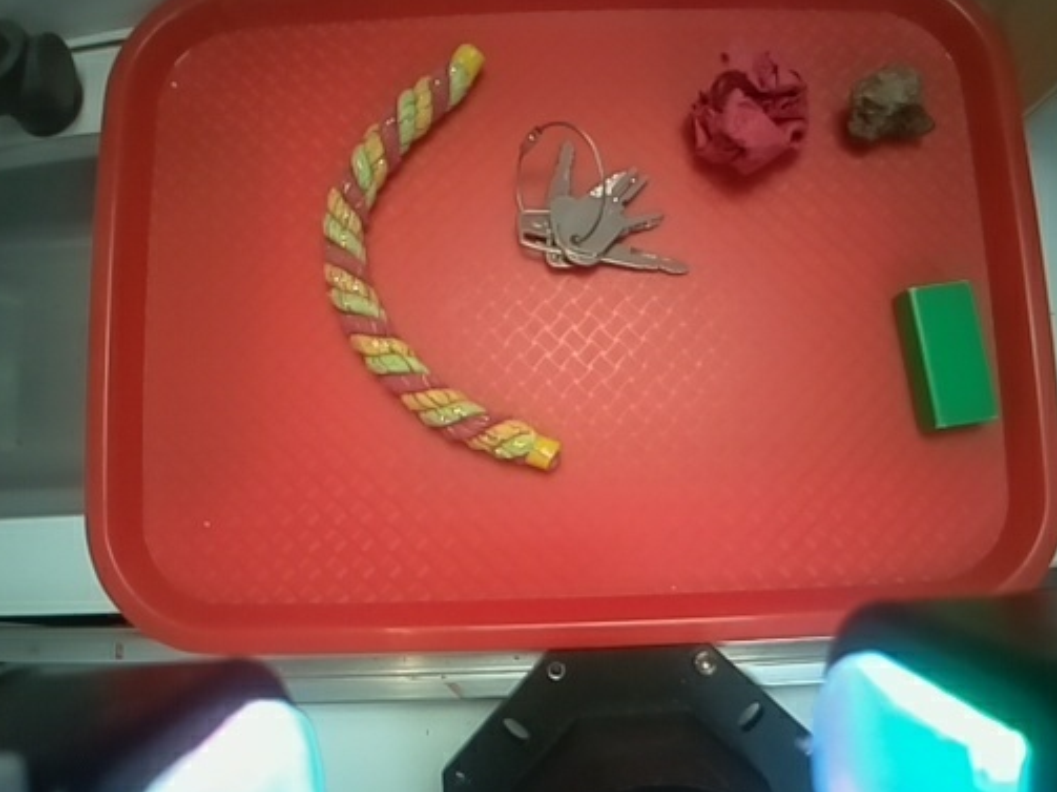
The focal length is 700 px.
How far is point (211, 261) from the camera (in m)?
0.297
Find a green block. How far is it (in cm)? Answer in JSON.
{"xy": [946, 356], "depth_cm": 28.8}
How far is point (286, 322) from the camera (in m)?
0.296
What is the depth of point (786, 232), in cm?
30.4
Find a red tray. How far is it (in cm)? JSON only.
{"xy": [572, 578], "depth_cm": 29.1}
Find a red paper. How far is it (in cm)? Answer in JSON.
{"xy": [753, 116], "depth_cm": 27.2}
